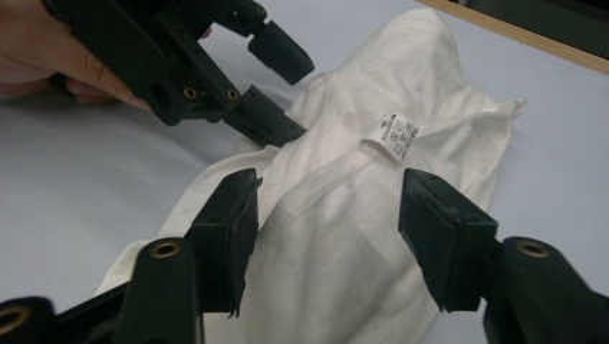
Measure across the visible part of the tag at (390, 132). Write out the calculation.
True span ≈ 1.8 cm
Edges: (376, 123), (410, 145)
Span in pixels = √((410 − 376)² + (145 − 123)²) = 40 px
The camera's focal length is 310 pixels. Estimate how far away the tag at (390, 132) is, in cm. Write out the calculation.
Depth = focal length × true span ÷ span in pixels = 310 × 1.8 ÷ 40 = 13.9 cm
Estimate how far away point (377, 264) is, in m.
0.109
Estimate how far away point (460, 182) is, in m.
0.174
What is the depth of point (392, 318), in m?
0.111
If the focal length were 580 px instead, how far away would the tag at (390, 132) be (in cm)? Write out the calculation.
Depth = focal length × true span ÷ span in pixels = 580 × 1.8 ÷ 40 = 26.1 cm
